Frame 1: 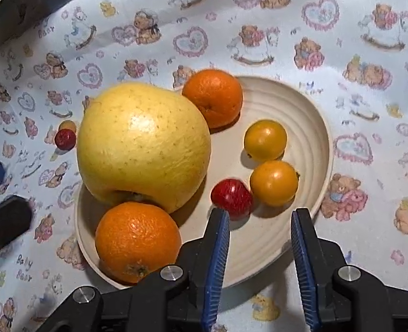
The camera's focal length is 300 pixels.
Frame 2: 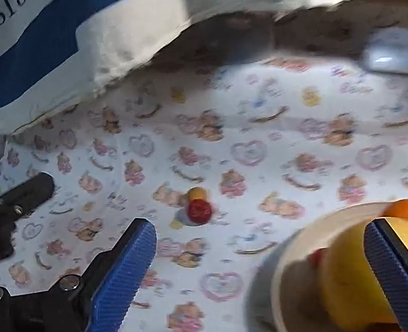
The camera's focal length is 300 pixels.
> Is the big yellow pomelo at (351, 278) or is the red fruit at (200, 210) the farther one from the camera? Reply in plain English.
Seen from the camera, of the big yellow pomelo at (351, 278) and the red fruit at (200, 210) the further one is the red fruit.
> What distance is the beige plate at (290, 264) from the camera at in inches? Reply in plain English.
The beige plate at (290, 264) lies at roughly 8.8 inches from the camera.
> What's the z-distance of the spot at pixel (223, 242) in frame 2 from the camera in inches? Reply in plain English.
The estimated depth of the spot at pixel (223, 242) in frame 2 from the camera is 11.2 inches.
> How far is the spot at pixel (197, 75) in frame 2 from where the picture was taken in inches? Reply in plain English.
Looking through the camera, the spot at pixel (197, 75) in frame 2 is about 11.1 inches away.
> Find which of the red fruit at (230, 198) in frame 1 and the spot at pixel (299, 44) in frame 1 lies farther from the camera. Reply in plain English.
Comparing the red fruit at (230, 198) in frame 1 with the spot at pixel (299, 44) in frame 1, the object at greater depth is the spot at pixel (299, 44) in frame 1.
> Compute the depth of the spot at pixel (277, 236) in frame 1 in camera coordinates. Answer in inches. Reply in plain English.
The distance from the camera to the spot at pixel (277, 236) in frame 1 is 6.3 inches.
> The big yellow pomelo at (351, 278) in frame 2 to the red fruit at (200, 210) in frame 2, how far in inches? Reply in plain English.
The straight-line distance between the big yellow pomelo at (351, 278) in frame 2 and the red fruit at (200, 210) in frame 2 is 7.1 inches.
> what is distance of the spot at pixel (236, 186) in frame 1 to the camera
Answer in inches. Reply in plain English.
The range from the camera to the spot at pixel (236, 186) in frame 1 is 6.7 inches.
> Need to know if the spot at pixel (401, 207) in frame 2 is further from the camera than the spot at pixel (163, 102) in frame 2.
No
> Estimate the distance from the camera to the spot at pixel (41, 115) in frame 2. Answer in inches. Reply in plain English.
From where the picture was taken, the spot at pixel (41, 115) in frame 2 is about 11.8 inches away.
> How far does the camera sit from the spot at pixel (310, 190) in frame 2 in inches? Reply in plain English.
The camera sees the spot at pixel (310, 190) in frame 2 at a depth of 11.9 inches.
